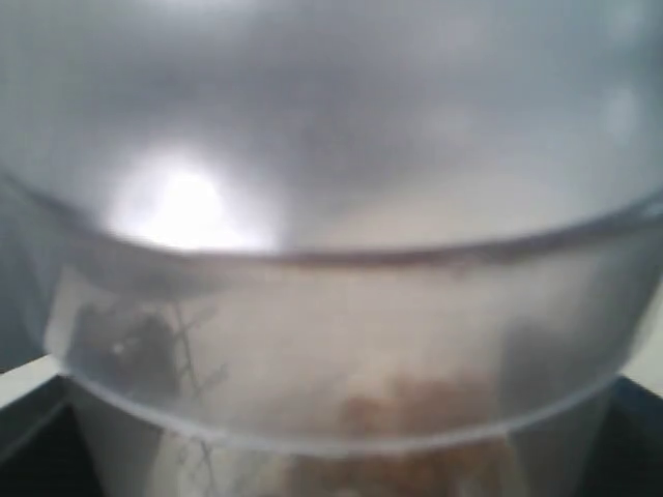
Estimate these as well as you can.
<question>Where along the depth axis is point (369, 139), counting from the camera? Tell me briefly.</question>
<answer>10 inches from the camera.</answer>
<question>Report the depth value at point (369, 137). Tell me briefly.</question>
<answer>Approximately 10 inches.</answer>
